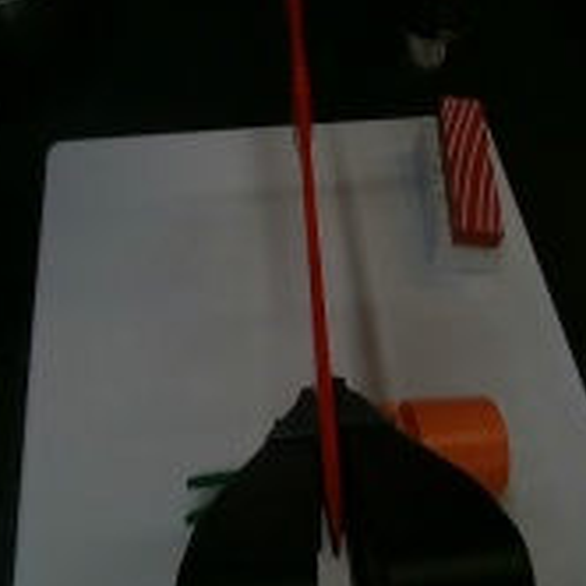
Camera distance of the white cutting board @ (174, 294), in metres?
The white cutting board @ (174, 294) sits about 0.286 metres away.

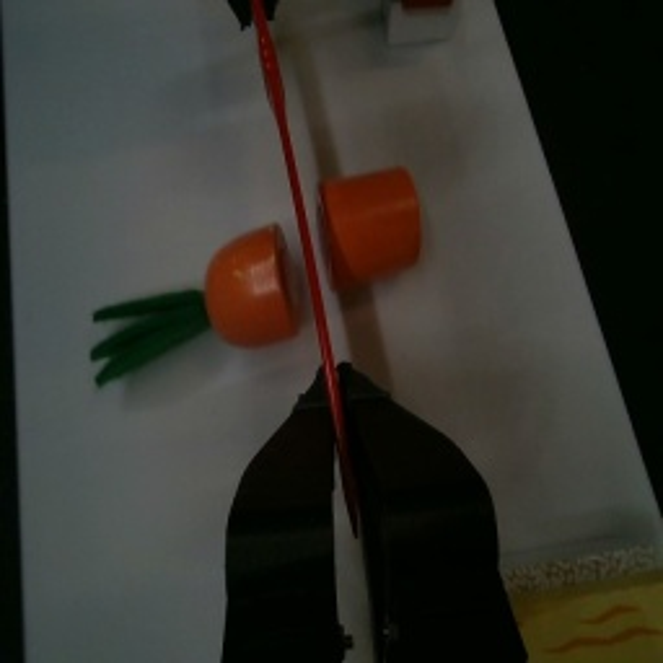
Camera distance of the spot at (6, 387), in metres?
The spot at (6, 387) sits about 0.181 metres away.

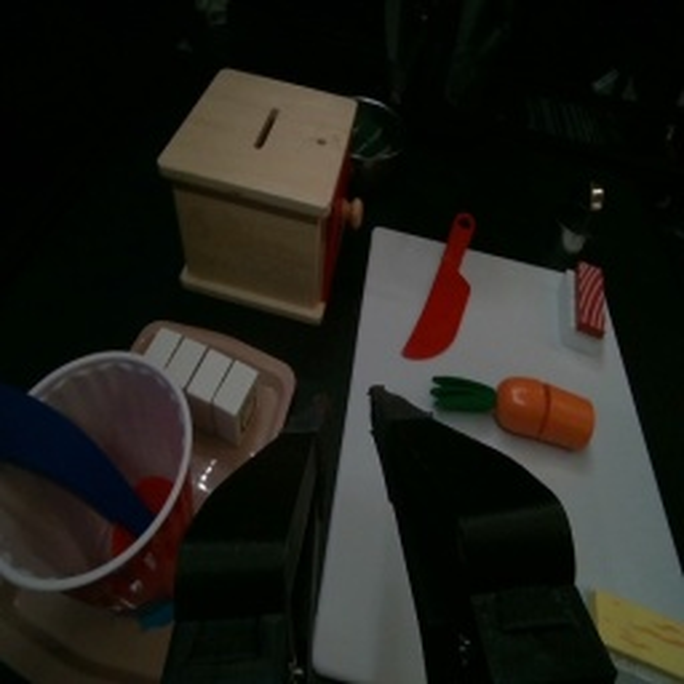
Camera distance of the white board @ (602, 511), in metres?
The white board @ (602, 511) sits about 0.345 metres away.

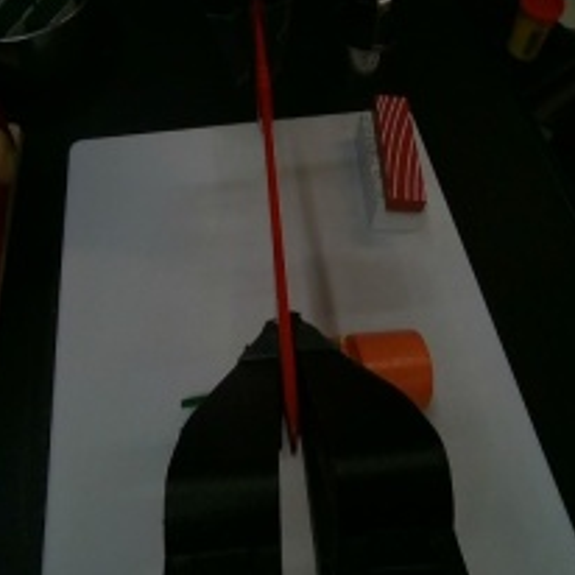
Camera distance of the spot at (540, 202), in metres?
The spot at (540, 202) sits about 0.341 metres away.

